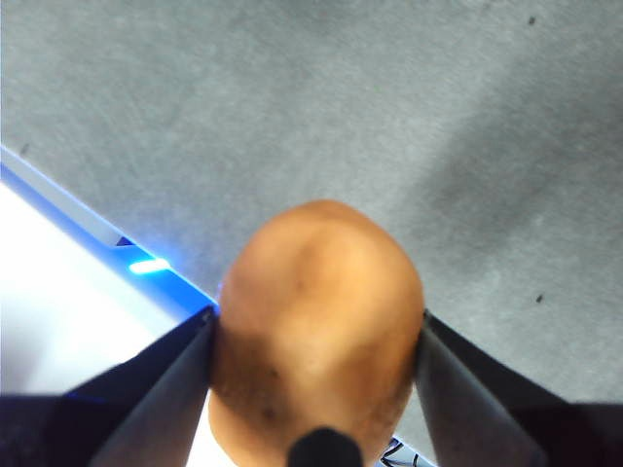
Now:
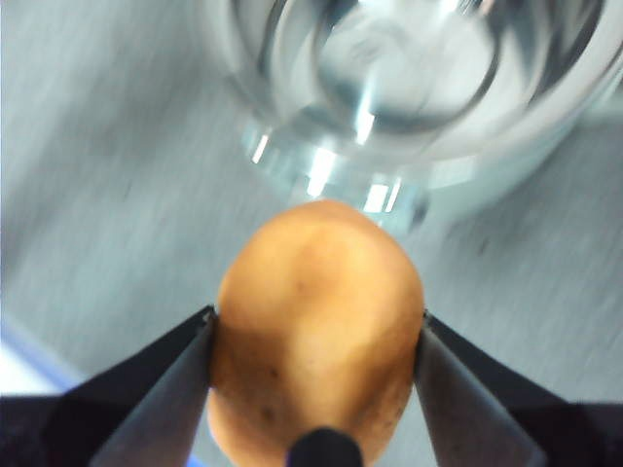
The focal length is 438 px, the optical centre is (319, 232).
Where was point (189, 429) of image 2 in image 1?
on the gripper
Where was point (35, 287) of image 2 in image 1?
out of view
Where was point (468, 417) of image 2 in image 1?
on the gripper
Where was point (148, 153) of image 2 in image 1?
out of view
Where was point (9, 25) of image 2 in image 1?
out of view
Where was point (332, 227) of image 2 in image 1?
moved
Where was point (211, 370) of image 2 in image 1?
on the gripper
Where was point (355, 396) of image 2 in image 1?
moved
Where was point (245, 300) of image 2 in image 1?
moved
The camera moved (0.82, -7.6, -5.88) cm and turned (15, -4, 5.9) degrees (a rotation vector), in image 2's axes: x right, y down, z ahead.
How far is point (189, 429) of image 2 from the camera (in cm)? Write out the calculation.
In image 1: it moves with the camera, so can't triangulate
Estimated depth: about 11.0 cm
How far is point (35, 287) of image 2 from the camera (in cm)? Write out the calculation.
In image 1: out of view, so can't triangulate
Estimated depth: about 39.0 cm
